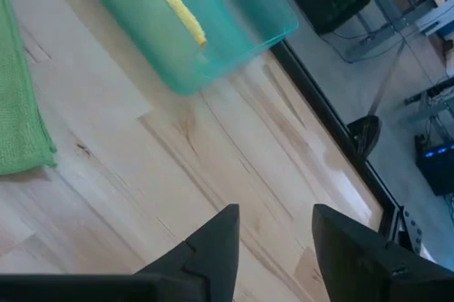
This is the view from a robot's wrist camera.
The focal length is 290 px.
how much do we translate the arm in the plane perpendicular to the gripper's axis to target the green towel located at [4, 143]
left 16.7 cm and up 0.2 cm

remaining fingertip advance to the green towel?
8.4 cm

